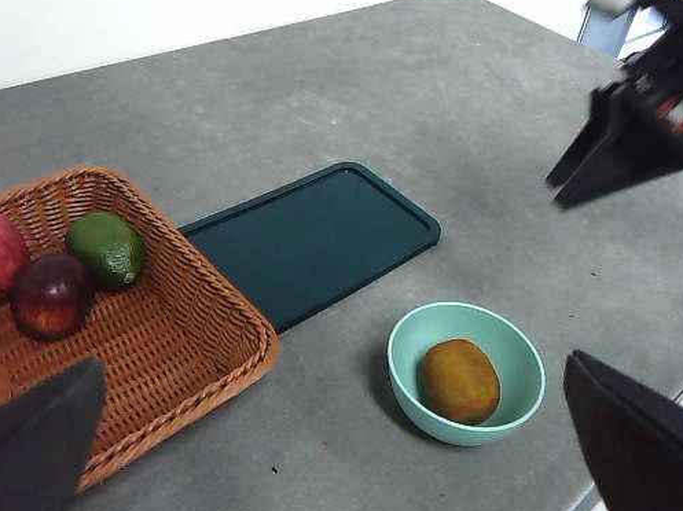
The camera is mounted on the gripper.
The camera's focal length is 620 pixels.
From the camera's view, if the gripper moved a little leftward, would the space between it and the green fruit seen at (112,252) get smaller or larger? smaller
Is the gripper's right side, from the camera's view, the side facing the green fruit seen at (112,252)? no
